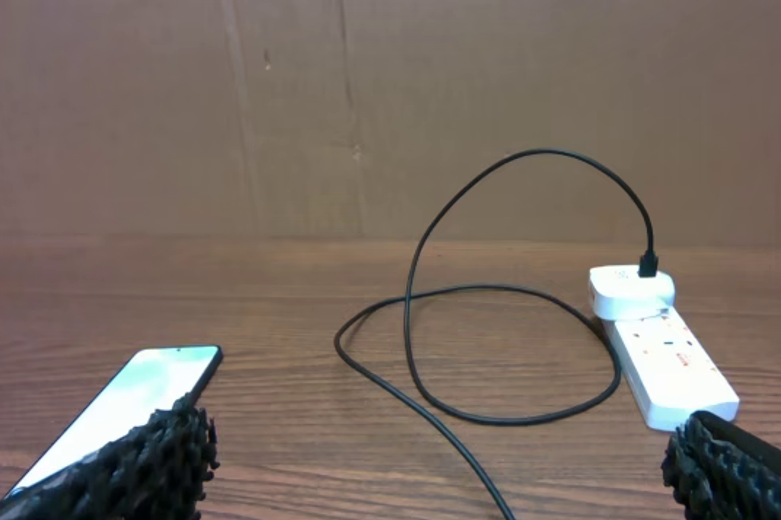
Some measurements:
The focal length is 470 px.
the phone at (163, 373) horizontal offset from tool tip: 237 mm to the left.
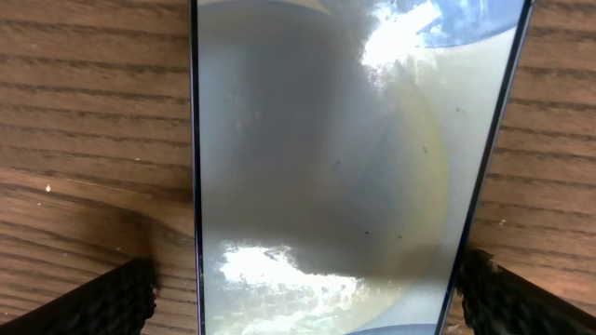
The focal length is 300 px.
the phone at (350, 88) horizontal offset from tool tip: 13 mm to the right.
